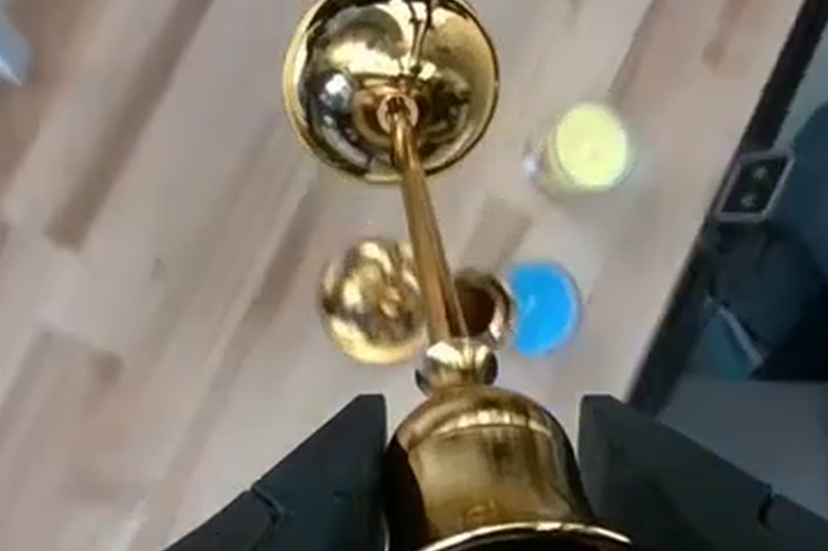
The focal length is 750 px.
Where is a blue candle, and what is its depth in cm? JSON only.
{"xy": [543, 289], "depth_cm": 40.5}
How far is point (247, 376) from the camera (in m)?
0.41
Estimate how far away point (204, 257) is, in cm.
39.7
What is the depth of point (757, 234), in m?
0.43
